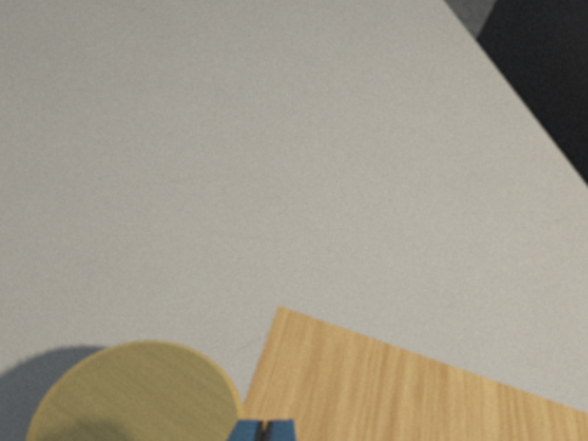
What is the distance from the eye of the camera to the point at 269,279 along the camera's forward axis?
0.30 meters

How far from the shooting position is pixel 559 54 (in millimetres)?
764

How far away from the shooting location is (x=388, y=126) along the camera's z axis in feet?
1.58

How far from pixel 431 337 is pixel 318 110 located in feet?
0.85

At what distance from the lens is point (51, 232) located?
293 mm

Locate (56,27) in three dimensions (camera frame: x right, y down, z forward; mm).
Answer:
(-216, -176, 458)

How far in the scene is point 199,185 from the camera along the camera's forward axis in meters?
0.35

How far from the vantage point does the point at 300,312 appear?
29.1 centimetres

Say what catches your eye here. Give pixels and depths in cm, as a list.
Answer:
- can (123, 424): 18.9 cm

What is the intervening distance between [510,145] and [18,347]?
1.620ft

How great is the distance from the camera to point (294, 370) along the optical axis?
0.26 meters

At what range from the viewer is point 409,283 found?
0.33 m

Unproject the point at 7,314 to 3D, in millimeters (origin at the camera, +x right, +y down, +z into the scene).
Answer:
(-147, 49, 249)
